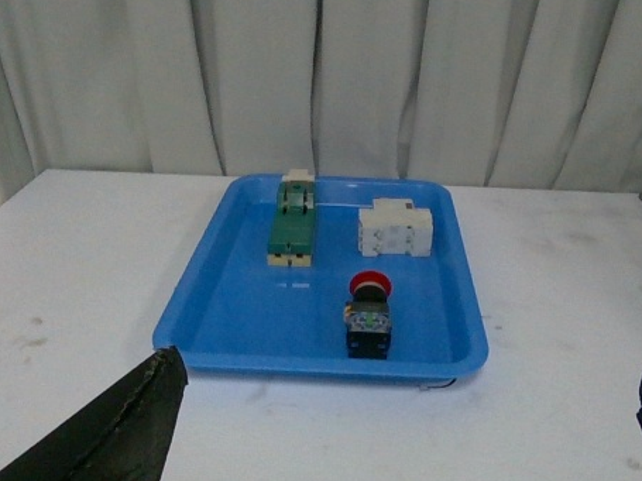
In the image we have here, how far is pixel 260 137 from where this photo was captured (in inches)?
28.08

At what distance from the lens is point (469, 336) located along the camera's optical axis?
1.454ft

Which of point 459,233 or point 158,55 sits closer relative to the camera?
point 459,233

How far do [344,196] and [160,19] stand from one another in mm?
289

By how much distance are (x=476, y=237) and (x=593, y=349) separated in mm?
193

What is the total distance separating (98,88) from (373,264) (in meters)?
0.402

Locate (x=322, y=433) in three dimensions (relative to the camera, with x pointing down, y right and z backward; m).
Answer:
(0.138, 0.001, -0.404)

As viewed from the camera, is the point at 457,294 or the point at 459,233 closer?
the point at 457,294

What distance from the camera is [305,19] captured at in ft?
2.030

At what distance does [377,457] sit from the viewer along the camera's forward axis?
1.271 feet

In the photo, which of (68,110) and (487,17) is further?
(68,110)

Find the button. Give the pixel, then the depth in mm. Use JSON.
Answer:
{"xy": [367, 313], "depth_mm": 465}

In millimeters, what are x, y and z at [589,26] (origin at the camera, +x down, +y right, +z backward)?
(-241, 301, -611)

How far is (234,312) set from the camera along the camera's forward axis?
518mm

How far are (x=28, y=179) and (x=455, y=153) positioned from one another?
55.5 cm

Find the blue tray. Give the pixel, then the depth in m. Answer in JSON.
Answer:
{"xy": [241, 313], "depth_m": 0.516}

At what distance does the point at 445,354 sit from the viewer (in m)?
0.468

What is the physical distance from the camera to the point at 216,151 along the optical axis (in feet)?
2.413

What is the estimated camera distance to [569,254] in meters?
0.600
